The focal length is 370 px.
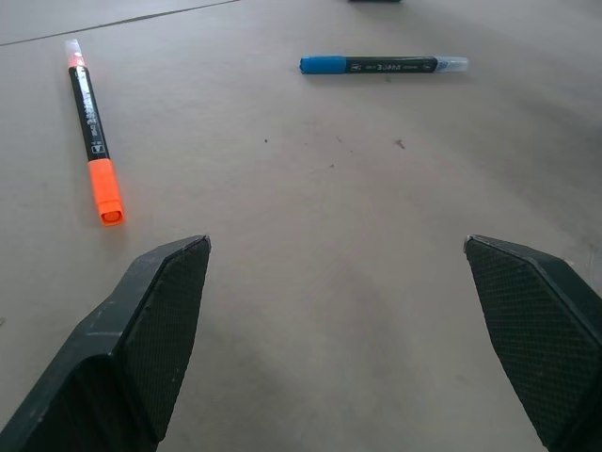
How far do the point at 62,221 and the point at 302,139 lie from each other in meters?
0.121

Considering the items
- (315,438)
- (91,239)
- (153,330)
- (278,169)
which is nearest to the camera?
(153,330)

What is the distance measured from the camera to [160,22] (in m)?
0.263

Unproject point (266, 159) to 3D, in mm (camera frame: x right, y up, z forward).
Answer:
(-17, 36, 189)

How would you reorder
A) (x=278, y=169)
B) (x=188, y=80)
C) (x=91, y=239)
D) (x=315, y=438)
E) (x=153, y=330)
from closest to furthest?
(x=153, y=330) → (x=315, y=438) → (x=91, y=239) → (x=278, y=169) → (x=188, y=80)

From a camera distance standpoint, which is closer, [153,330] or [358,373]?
[153,330]

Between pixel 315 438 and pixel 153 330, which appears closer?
pixel 153 330

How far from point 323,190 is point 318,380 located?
91 millimetres

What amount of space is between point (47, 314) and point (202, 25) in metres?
0.233

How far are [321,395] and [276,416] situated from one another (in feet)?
0.053

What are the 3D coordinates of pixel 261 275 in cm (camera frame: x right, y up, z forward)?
(-1.5, -1.7, 14.4)

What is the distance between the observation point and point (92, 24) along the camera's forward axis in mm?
242

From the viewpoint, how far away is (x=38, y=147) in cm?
16.6

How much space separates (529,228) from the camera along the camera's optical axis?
192 mm

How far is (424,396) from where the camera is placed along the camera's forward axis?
12.4 cm

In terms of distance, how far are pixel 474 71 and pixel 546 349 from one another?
0.980ft

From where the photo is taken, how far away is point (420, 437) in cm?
11.7

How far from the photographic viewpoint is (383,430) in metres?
0.117

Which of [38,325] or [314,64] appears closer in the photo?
[38,325]

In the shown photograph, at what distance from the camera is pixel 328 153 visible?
202mm

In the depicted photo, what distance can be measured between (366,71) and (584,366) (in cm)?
24.9

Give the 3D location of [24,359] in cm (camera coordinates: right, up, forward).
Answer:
(-8.2, -3.8, 11.0)

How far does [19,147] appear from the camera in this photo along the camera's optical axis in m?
0.164
